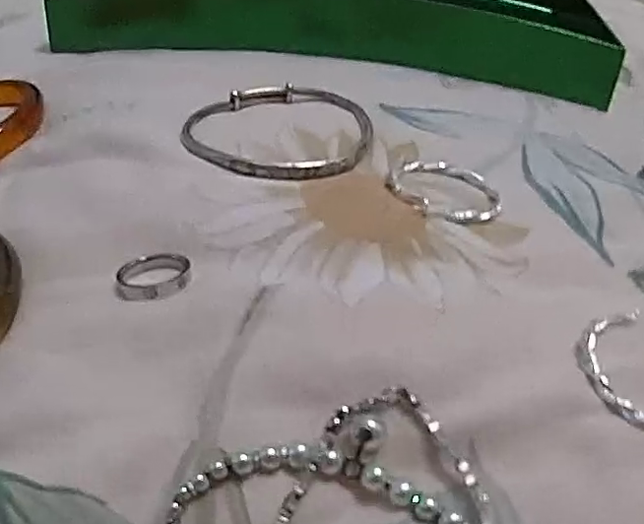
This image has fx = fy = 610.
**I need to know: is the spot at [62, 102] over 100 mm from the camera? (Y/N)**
Y

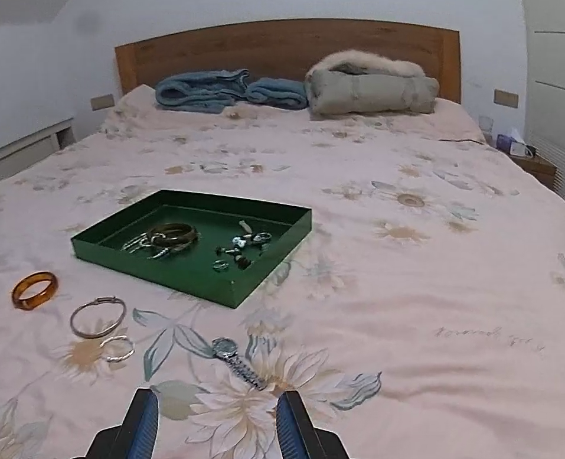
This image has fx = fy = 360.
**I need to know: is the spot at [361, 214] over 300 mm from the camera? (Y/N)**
Y

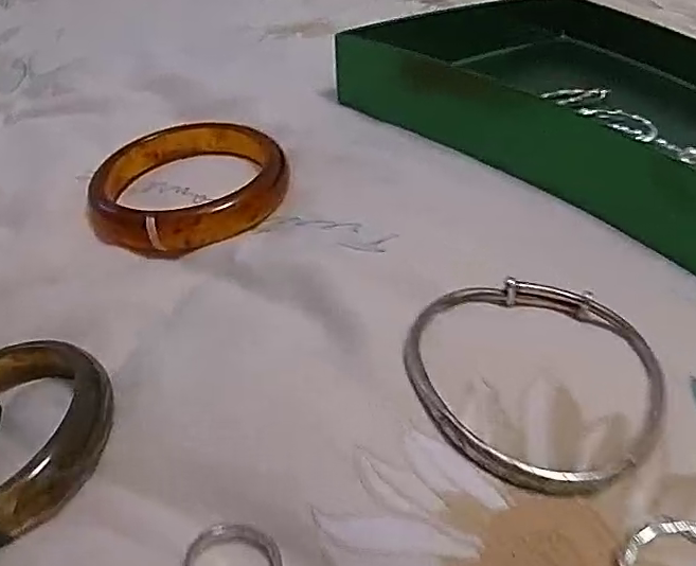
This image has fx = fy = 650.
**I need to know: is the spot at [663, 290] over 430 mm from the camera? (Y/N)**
N

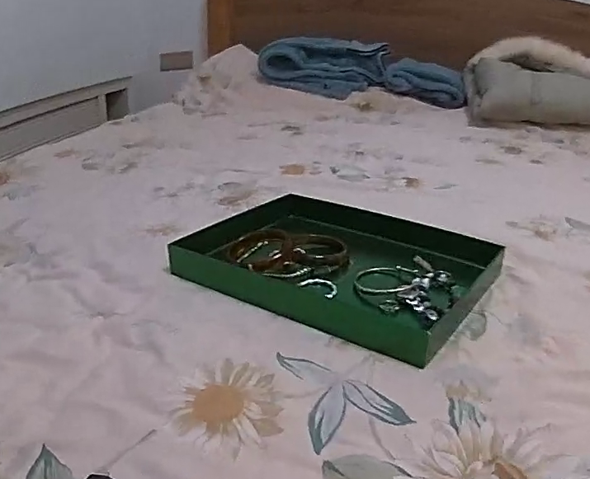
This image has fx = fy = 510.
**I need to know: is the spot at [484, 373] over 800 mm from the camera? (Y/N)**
N

